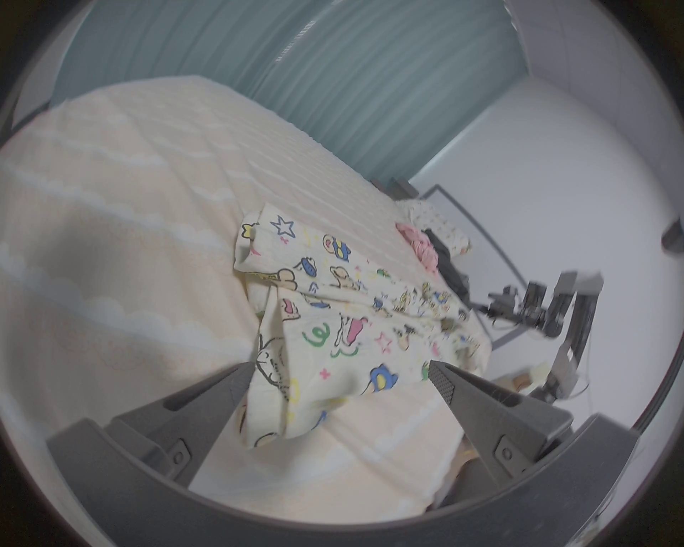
| less depth (the spot at pixel x=402, y=145 vs the spot at pixel x=314, y=435) | The spot at pixel x=314, y=435 |
| estimated depth of the spot at pixel x=445, y=198 | 152.7 cm |
| the spot at pixel x=284, y=173 depth | 33.0 cm |
| viewer distance to the spot at pixel x=242, y=346 | 10.3 cm |
| the spot at pixel x=426, y=321 camera distance | 32.2 cm |
| the spot at pixel x=260, y=170 z distance from camera | 27.1 cm |
